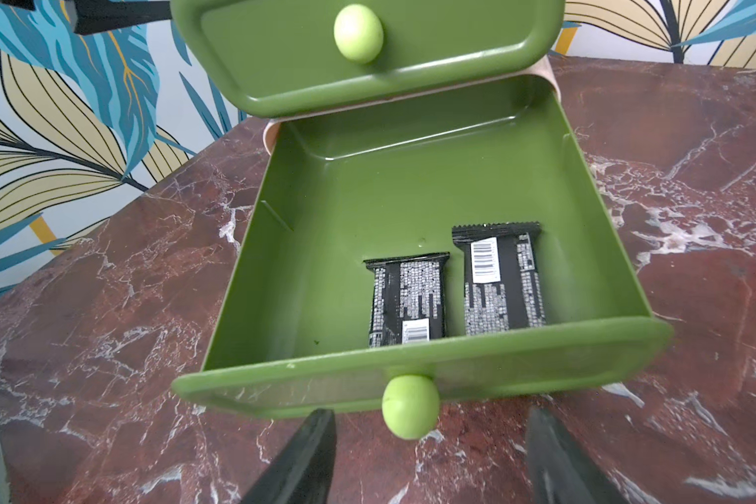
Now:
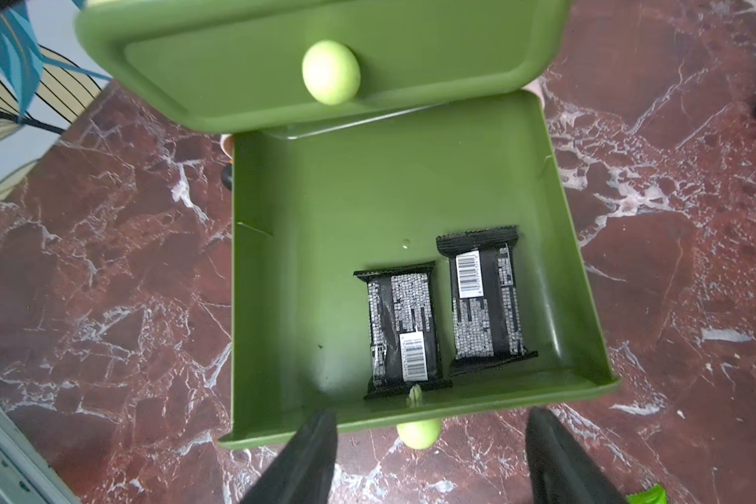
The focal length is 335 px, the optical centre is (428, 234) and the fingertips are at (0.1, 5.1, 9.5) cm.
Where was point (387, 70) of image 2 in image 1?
[408, 41]
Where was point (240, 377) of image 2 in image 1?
[221, 345]
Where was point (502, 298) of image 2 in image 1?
[522, 284]
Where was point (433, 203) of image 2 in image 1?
[451, 203]
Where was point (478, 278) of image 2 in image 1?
[495, 263]
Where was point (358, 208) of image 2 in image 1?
[378, 210]
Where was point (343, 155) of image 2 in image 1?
[372, 170]
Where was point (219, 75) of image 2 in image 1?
[268, 47]
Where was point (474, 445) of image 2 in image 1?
out of view
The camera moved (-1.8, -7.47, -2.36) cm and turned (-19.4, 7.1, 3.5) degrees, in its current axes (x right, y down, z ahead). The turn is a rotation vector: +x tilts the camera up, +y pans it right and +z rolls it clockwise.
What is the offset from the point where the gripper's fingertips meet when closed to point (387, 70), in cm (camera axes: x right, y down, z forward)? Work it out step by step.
Match in image 1: (408, 41)
Lens distortion: small
With the camera's turn undone = (408, 41) rotated by (19.4, -7.1, -3.5) degrees = (331, -160)
Shift in y = -160 - 70 = -230 px
Pixels from centre = -160 - 234 = -394 px
Depth = (focal length × move down - pixels from centre × move ahead) / shift = (335 × (-7.47) - (-394) × (-2.36)) / (-230) = (-2502.45 - 929.84) / (-230) = -3432.29 / (-230) = 14.9 cm
Right of the camera ≈ -1.8 cm
Down from the camera ≈ -6.8 cm
From the fingertips = (right, down, depth) - fingertips = (-1.8, -6.8, 14.9) - (0.1, 5.1, 9.5) = (-1.9, -11.9, 5.4) cm
Would closing now pinch that exact spot? no
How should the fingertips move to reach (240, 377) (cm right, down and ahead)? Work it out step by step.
Match in image 1: (221, 345)
Lens distortion: small
With the camera's turn undone = (221, 345) rotated by (19.4, -7.1, -3.5) degrees = (178, 246)
Shift in y = 246 - 377 = -131 px
Pixels from centre = 246 - 234 = 12 px
Depth = (focal length × move down - pixels from centre × move ahead) / shift = (335 × (-7.47) - 12 × (-2.36)) / (-131) = (-2502.45 - (-28.32)) / (-131) = -2474.13 / (-131) = 18.9 cm
Right of the camera ≈ -10.6 cm
Down from the camera ≈ 7.6 cm
From the fingertips = (right, down, depth) - fingertips = (-10.6, 7.6, 18.9) - (0.1, 5.1, 9.5) = (-10.7, 2.5, 9.4) cm
Would closing now pinch that exact spot? no
